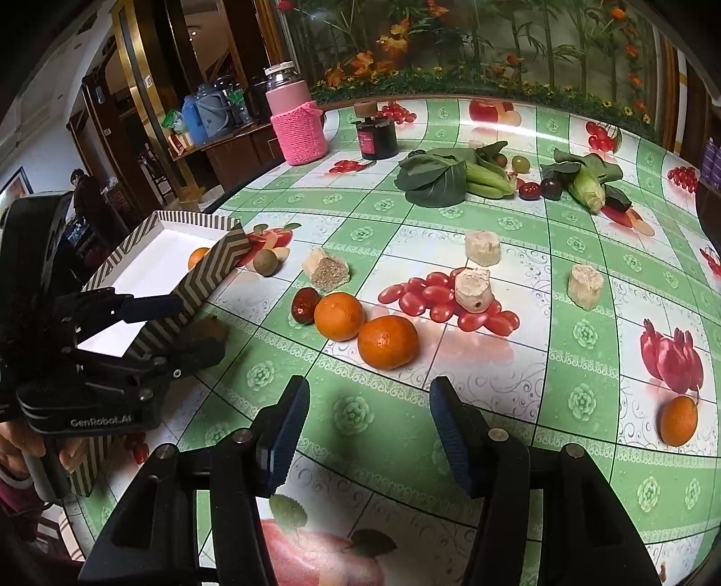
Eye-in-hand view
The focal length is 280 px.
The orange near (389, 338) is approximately 0.032 metres in width.
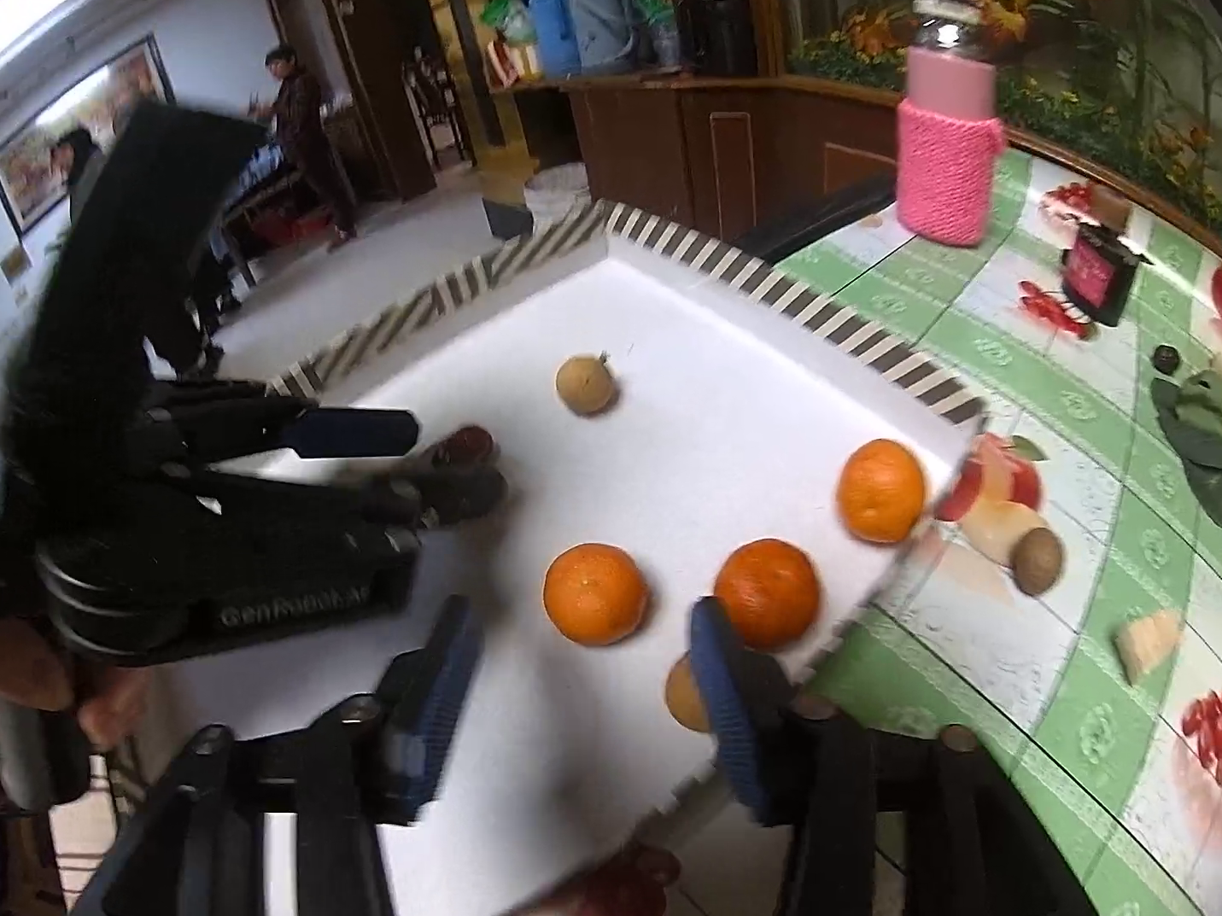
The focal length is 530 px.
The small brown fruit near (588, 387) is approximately 0.022 metres in width.
